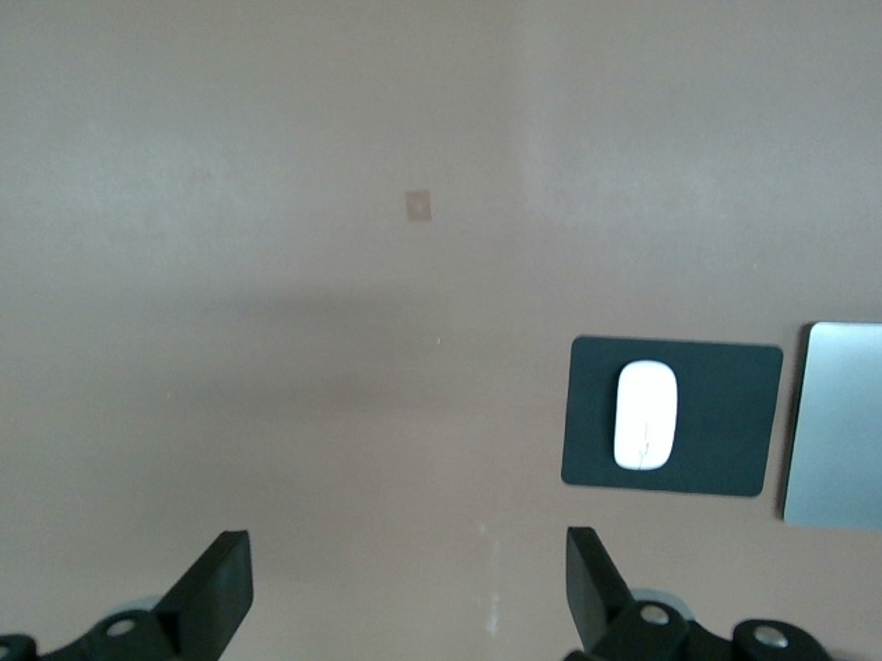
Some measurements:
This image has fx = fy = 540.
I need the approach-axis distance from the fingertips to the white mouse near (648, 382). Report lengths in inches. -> Looks like 14.6in.
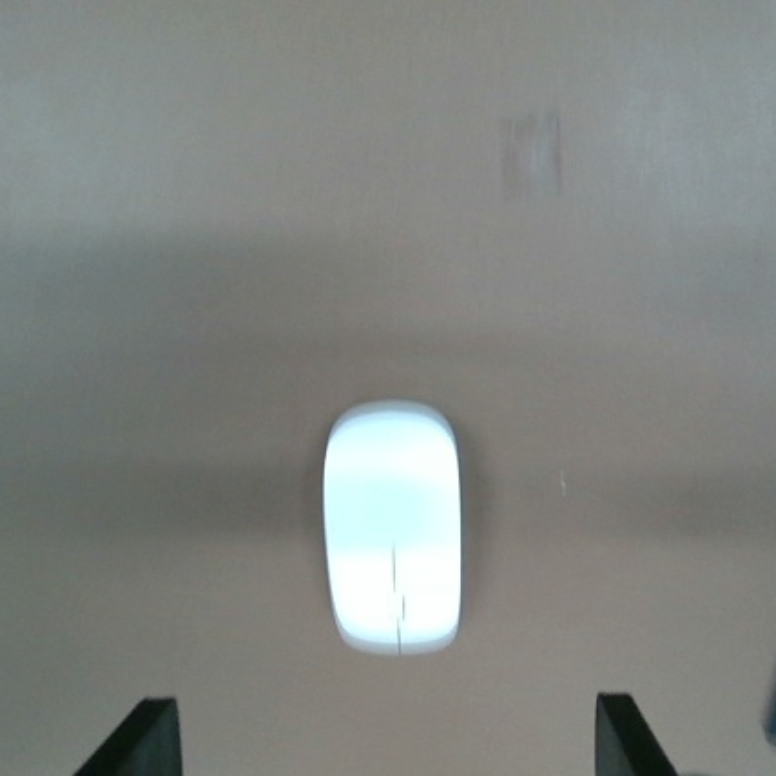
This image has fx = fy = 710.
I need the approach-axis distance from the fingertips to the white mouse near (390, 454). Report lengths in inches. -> Looks like 5.6in.
